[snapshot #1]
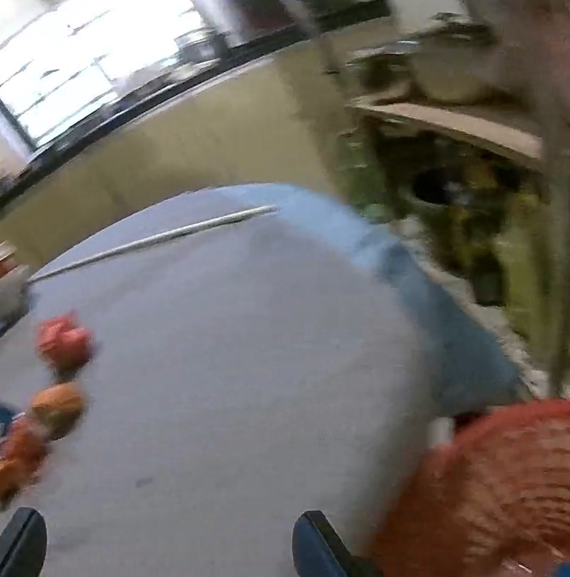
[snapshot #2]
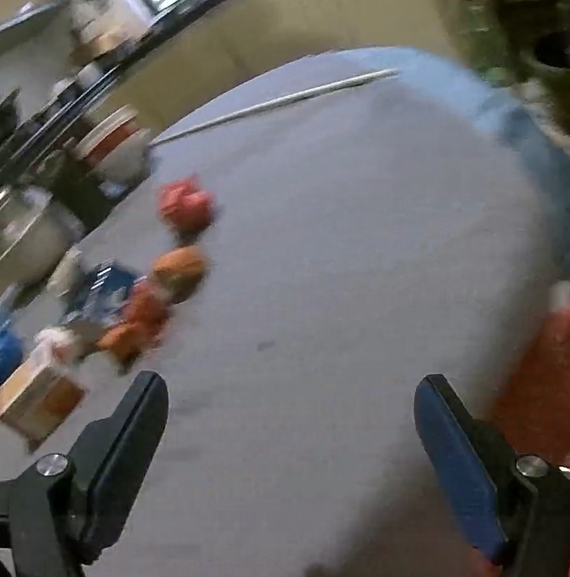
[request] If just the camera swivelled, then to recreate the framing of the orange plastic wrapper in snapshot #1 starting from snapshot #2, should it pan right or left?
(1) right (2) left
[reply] 1
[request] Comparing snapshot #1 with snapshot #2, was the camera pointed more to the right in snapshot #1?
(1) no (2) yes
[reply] 2
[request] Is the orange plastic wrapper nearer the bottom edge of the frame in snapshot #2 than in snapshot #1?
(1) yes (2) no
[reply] 2
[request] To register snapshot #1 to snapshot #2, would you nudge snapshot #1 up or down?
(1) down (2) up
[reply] 2
